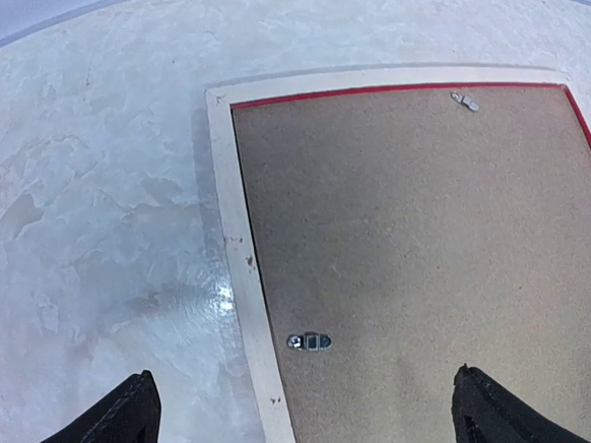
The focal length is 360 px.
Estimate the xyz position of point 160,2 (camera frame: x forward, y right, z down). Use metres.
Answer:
(0.266, -0.122, -0.196)

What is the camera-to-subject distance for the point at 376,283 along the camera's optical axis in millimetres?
203

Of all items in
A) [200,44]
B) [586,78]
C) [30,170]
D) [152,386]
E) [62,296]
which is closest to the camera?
[152,386]

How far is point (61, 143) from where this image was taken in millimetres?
221

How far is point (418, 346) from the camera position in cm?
19.1

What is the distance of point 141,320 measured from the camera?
7.63 inches

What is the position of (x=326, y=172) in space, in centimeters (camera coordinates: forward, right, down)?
(22.4, 1.9, -3.1)

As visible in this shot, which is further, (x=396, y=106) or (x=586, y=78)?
(x=586, y=78)

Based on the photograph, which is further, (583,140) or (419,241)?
(583,140)

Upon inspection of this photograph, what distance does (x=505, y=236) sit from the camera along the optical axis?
0.705 feet

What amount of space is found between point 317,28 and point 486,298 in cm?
23.8

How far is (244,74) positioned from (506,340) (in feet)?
0.842

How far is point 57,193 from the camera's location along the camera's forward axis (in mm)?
211

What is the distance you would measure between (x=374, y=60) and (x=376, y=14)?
5.9 centimetres

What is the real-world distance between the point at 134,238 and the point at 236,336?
0.283 ft

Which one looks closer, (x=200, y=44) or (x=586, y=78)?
(x=200, y=44)

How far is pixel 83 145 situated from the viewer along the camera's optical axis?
221 mm

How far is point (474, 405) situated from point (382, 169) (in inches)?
6.72

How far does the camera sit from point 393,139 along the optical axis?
0.234 m

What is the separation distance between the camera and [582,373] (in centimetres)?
19.0

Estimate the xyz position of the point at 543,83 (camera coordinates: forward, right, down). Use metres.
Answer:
(0.270, 0.239, -0.132)

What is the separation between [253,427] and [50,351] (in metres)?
0.137

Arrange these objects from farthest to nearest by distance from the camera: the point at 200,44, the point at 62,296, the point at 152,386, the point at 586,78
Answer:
the point at 586,78 > the point at 200,44 > the point at 62,296 > the point at 152,386
